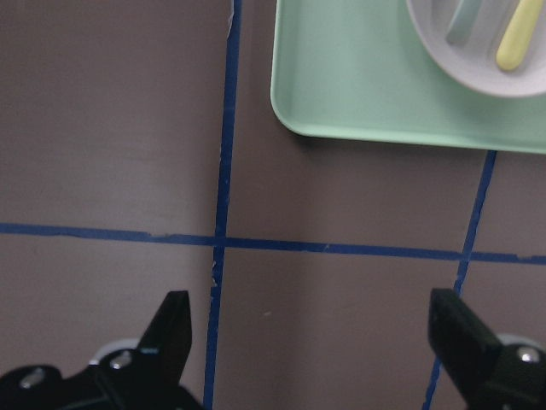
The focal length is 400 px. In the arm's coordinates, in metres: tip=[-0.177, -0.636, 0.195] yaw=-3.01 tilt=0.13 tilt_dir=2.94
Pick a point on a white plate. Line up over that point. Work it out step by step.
White plate: at (469, 60)
Going straight down, the gripper lands at: (269, 190)
Error right in the image ≈ 0.175 m
Error up in the image ≈ 0.110 m
Image right, in the arm's axes = (cos(yaw), sin(yaw)) = (cos(-3.01), sin(-3.01)) = (-0.991, -0.131)
Image up, in the arm's axes = (-sin(yaw), cos(yaw)) = (0.131, -0.991)
Move = error right · image right + error up · image up = 0.175 · (-0.991, -0.131) + 0.110 · (0.131, -0.991) = (-0.159, -0.132) m
Target = tip + move = (-0.177, -0.636) + (-0.159, -0.132) = (-0.336, -0.768) m
Length of the move = √((-0.159)² + (-0.132)²) = 0.207 m
Already lined up (within 0.02 m)? 0.207 ≥ 0.02, so no
